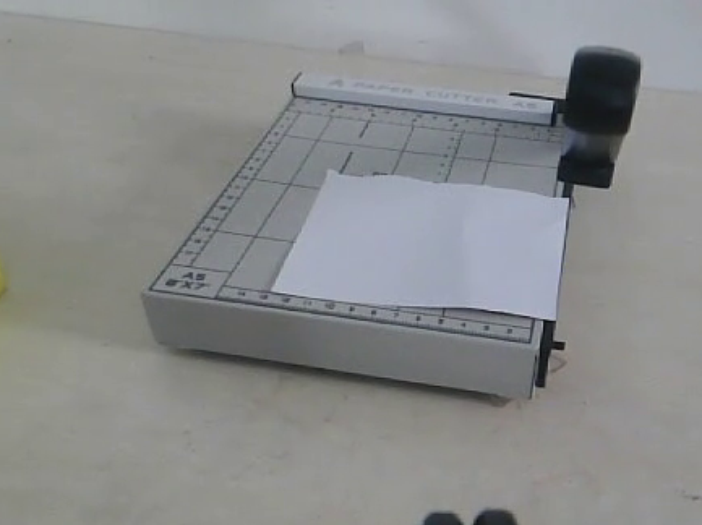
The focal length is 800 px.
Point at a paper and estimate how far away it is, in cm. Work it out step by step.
Location: (386, 239)
Edges: (300, 231), (561, 259)
Size in the image = √((561 − 300)² + (259 − 231)²) = 262 px
True size ≈ 12.9 cm
Distance from the camera = focal length × true size ÷ size in the image = 800 × 12.9 ÷ 262 = 39.4 cm
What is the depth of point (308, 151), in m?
0.457
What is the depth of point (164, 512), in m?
0.316
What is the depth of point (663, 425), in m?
0.360
